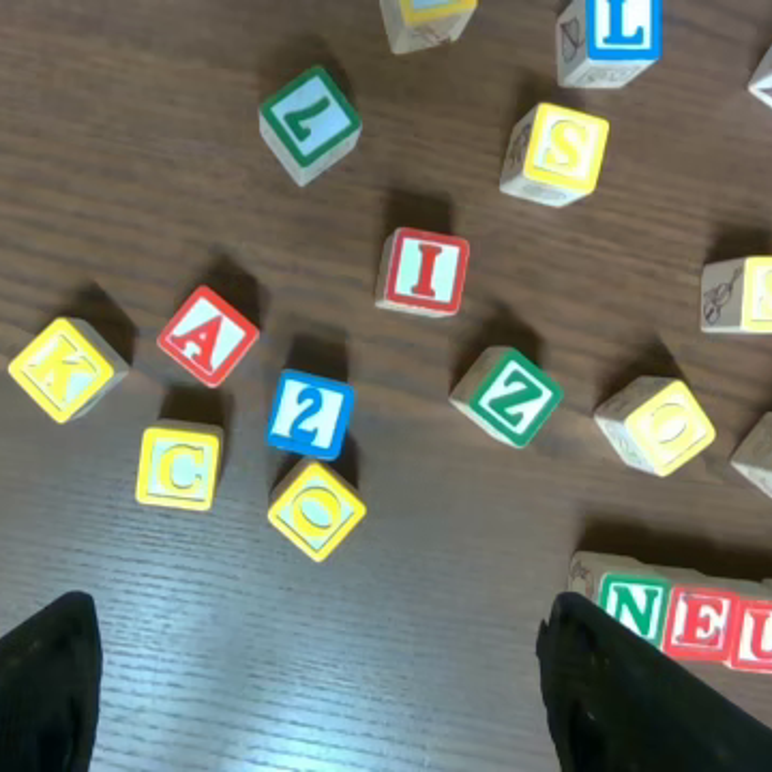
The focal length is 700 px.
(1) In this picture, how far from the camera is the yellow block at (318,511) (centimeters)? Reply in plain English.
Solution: The range from the camera to the yellow block at (318,511) is 27.6 cm.
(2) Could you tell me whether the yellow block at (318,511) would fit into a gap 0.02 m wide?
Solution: no
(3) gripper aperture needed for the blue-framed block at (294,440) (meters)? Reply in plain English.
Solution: A gripper closing on the blue-framed block at (294,440) needs an opening of about 0.030 m.
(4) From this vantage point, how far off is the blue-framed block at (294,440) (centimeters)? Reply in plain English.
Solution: Measured from the camera, the blue-framed block at (294,440) is 27.3 cm away.
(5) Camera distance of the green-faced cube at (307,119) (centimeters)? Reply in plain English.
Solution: The camera sees the green-faced cube at (307,119) at a depth of 26.7 cm.
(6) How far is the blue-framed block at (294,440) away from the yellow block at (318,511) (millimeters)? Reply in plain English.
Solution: In the real scene, the blue-framed block at (294,440) and the yellow block at (318,511) are separated by 30 mm, point to point.
